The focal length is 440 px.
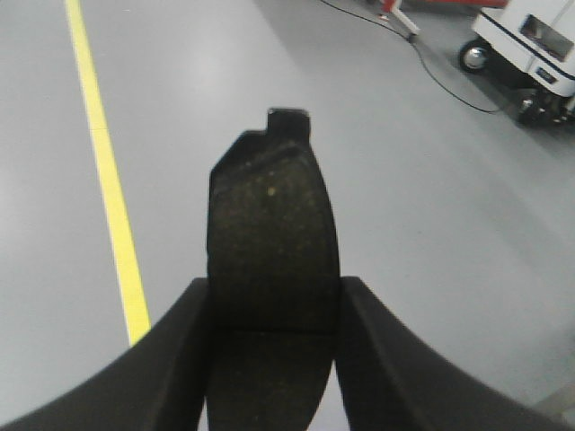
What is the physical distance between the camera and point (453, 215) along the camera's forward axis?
174.9 cm

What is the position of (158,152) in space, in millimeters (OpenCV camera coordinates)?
(-424, -156, 1594)

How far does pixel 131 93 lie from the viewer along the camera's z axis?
1.796 m

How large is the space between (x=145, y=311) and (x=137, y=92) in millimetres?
1004

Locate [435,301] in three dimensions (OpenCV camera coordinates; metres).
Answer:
(0.509, 0.340, 1.422)

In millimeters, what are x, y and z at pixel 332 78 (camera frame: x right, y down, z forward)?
(292, -607, 2293)

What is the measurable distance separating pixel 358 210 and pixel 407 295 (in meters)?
0.366

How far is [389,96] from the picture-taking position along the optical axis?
2305 mm

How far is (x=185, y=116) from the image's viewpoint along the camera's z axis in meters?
1.776

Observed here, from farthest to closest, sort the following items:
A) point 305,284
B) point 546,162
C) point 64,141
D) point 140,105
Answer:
1. point 546,162
2. point 140,105
3. point 64,141
4. point 305,284

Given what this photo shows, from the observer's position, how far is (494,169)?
6.718 ft

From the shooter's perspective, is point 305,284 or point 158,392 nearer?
point 158,392

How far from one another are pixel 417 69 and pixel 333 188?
131.1 cm

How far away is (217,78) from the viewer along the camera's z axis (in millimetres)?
2029

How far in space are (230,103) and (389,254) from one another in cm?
92.8

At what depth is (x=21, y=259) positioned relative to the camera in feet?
3.894

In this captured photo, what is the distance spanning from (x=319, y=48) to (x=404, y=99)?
0.571 m

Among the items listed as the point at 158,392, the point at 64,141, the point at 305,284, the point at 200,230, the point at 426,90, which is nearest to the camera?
the point at 158,392

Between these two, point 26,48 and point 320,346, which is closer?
point 320,346

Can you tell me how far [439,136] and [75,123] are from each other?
5.267 feet

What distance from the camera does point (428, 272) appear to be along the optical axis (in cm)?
150.0

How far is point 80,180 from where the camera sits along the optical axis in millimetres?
1416

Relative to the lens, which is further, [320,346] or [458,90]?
[458,90]
